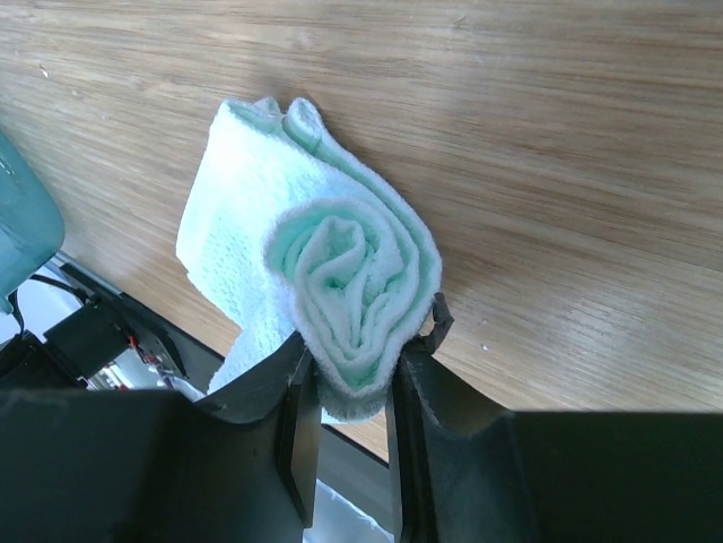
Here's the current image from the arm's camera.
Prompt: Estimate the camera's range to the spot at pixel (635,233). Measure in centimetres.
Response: The depth is 9.4 centimetres.

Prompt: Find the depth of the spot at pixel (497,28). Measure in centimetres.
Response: It's about 8.6 centimetres away.

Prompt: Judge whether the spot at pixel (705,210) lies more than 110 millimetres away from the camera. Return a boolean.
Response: false

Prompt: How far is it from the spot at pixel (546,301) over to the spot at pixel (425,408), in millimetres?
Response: ~63 millimetres

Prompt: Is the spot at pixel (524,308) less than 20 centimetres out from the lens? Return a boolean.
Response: true

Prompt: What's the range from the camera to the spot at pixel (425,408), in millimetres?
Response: About 73 millimetres.

